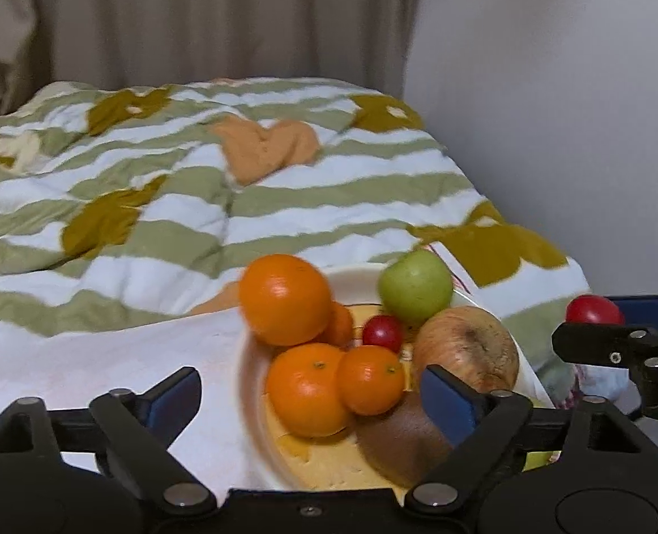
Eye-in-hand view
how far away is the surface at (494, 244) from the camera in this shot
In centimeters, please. 54.7 centimeters
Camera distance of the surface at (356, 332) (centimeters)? 30.5 centimeters
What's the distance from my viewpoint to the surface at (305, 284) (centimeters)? 24.7 centimeters
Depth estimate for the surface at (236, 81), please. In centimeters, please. 110.6 centimeters
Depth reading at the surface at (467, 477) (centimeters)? 6.6 centimeters
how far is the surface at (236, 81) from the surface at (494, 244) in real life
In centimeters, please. 89.2 centimeters
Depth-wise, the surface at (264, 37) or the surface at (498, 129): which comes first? the surface at (498, 129)
